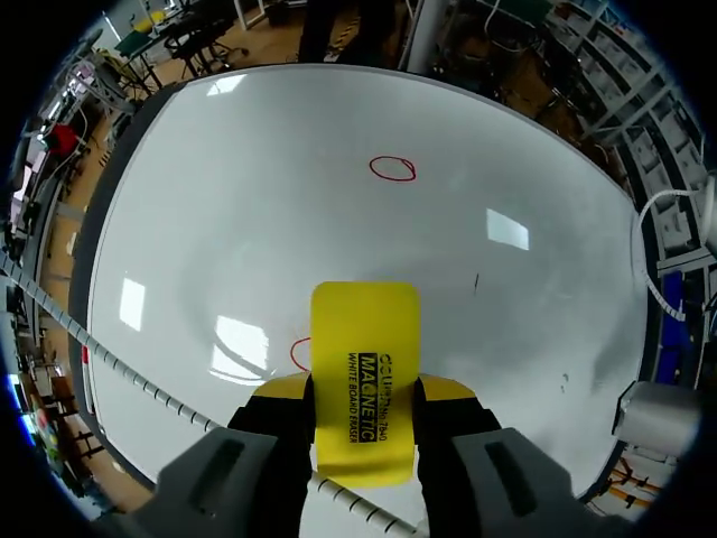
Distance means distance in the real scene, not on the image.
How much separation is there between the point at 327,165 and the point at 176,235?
15.5 centimetres

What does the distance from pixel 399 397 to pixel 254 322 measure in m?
0.120

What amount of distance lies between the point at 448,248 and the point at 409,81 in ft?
0.685

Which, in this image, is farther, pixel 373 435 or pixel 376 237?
pixel 376 237

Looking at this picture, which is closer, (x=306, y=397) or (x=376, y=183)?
(x=306, y=397)

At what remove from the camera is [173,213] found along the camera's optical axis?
169 mm

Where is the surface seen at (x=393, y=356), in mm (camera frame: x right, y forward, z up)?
(12, 93, -34)

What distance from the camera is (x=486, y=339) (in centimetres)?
16.4

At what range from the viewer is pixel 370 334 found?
0.094 metres

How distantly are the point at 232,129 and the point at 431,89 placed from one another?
0.227 metres

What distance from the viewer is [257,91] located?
196 millimetres

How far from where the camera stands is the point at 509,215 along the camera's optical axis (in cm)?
18.2

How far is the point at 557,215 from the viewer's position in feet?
0.611

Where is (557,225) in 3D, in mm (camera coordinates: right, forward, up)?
(204, 184, 52)

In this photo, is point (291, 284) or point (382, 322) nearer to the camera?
point (382, 322)

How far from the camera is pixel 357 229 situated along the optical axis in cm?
17.3

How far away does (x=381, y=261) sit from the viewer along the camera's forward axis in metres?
0.170
